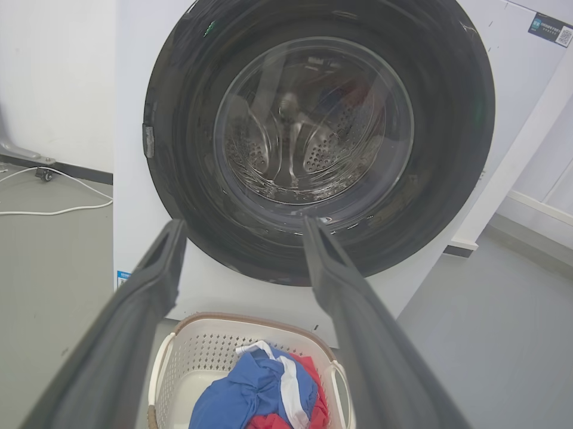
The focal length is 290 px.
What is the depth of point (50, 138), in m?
1.062
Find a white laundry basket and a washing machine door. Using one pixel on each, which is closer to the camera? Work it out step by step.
White laundry basket: pixel (200, 358), depth: about 57.6 cm
Washing machine door: pixel (451, 149), depth: about 41.3 cm
Compare the depths: 41.3 < 57.6
Closer to the camera: washing machine door
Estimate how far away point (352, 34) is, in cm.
36.7
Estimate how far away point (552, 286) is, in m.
1.200
